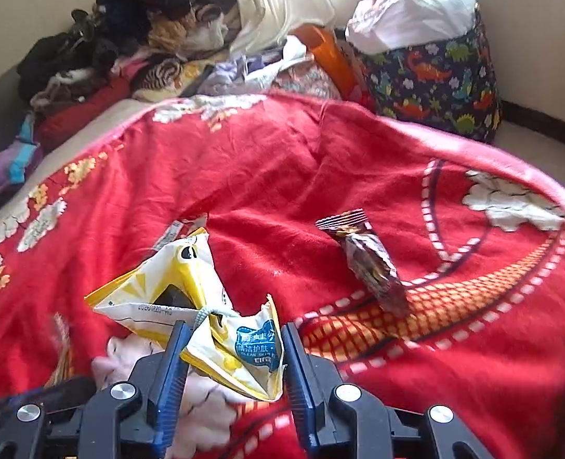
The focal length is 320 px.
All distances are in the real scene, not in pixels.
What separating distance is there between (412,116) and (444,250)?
1.027m

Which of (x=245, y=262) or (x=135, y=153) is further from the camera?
(x=135, y=153)

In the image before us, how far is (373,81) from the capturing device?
1.066 metres

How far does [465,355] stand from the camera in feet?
0.397

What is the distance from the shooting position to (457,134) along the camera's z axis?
0.964m

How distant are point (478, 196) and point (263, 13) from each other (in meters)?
1.606

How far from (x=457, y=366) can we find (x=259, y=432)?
9.2cm

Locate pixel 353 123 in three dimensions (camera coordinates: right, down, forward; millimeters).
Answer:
(61, -88, 253)

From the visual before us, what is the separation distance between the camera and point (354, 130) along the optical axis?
0.250 metres

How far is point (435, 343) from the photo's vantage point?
130mm

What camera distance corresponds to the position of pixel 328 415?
0.073 metres

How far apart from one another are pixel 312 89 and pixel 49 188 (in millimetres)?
1122

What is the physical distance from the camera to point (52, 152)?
1.125 m

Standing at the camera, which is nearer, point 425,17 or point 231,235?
point 231,235

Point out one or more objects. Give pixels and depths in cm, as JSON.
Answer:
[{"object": "yellow-and-white wrapper", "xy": [196, 305], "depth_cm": 12.8}, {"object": "brown candy wrapper", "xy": [372, 265], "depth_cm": 15.5}]

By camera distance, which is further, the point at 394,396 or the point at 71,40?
the point at 71,40

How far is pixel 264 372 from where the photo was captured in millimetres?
109

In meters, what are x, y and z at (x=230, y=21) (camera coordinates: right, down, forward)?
(-0.233, -1.128, 1.435)
